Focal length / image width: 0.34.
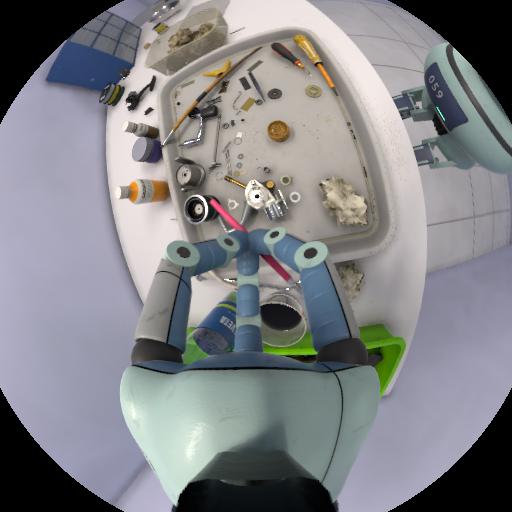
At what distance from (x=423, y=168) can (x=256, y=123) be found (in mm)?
1168

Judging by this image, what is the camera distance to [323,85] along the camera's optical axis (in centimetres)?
16.7

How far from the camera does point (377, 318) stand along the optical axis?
0.852ft

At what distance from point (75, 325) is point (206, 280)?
1.215ft

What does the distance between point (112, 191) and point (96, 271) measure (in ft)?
0.767

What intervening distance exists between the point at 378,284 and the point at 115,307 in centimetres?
61.9

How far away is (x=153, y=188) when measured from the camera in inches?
10.19

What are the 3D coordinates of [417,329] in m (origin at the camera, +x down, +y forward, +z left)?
(0.324, 0.478, -0.713)

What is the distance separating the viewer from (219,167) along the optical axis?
26.0cm

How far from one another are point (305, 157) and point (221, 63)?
0.926 feet

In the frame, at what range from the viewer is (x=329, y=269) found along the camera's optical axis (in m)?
0.070

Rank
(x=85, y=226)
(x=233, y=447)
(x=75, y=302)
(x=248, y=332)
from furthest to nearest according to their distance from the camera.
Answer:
(x=85, y=226) → (x=75, y=302) → (x=248, y=332) → (x=233, y=447)

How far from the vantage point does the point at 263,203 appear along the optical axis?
9.09 inches

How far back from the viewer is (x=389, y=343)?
193 millimetres

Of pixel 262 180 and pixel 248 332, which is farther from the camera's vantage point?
pixel 262 180

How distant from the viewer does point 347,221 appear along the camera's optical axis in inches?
8.61

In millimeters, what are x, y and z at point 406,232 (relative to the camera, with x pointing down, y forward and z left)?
(-38, 206, -245)

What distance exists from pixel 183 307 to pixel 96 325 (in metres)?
0.471

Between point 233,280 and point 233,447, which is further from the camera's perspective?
point 233,280

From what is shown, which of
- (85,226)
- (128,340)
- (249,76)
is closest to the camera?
(249,76)

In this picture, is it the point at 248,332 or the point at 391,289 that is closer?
the point at 248,332

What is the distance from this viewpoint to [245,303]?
12.1 cm

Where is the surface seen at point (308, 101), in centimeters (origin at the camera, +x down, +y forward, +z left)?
(-24.2, 18.6, -8.2)
